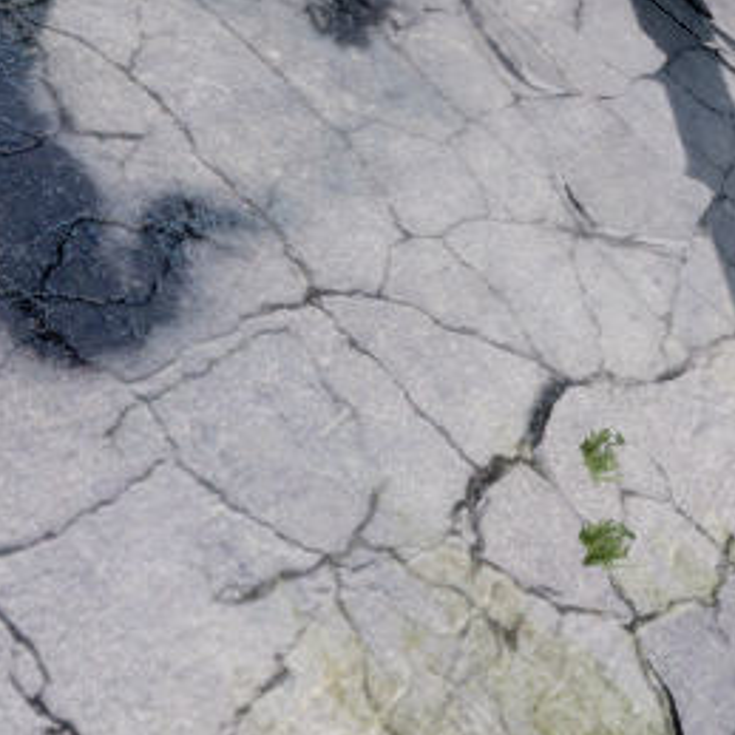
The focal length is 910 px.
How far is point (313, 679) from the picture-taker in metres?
2.72

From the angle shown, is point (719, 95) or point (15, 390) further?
point (719, 95)

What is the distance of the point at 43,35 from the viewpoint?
3.49 m

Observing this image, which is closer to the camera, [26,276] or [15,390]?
[15,390]

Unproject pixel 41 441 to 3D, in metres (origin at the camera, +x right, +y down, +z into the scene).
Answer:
(-0.92, 0.19, 2.72)

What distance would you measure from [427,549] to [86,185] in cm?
172

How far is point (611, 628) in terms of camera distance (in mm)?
3247

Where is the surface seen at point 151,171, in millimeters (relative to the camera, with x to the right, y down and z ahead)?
(-806, -751, 3382)

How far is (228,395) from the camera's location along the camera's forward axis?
305 cm

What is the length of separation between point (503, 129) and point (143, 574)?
2.89m

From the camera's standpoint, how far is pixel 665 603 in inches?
134

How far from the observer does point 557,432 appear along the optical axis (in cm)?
348

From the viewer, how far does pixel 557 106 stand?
4.86 m

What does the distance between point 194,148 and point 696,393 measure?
7.82 ft

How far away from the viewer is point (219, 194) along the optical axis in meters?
3.47

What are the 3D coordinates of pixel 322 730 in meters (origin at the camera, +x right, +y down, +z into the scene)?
(-0.11, 0.95, 2.67)

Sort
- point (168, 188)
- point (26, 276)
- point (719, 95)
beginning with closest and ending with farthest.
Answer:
1. point (26, 276)
2. point (168, 188)
3. point (719, 95)

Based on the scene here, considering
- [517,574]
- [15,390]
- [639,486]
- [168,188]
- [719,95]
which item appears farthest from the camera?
[719,95]

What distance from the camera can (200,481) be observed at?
2.87 meters

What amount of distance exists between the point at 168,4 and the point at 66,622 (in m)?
2.65

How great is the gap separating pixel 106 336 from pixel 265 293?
0.60 metres

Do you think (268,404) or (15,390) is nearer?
(15,390)

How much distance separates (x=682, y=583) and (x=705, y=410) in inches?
32.5
